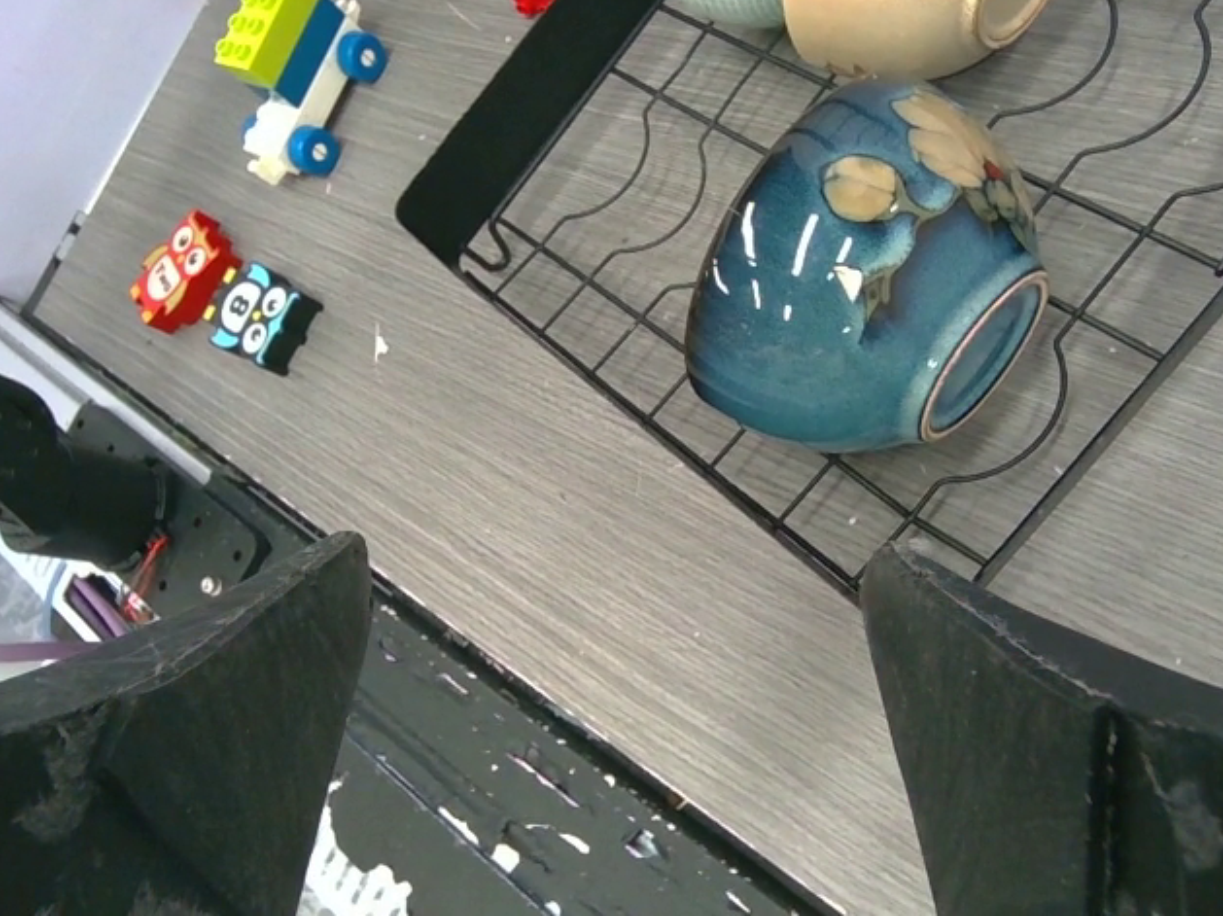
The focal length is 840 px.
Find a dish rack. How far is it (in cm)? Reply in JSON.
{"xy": [1188, 100], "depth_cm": 29.9}
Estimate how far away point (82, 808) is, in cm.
7.1
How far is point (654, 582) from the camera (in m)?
0.357
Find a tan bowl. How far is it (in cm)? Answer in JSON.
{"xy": [873, 30], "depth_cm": 29.2}
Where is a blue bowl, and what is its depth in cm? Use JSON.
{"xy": [873, 282], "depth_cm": 22.1}
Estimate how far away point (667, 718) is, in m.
0.340
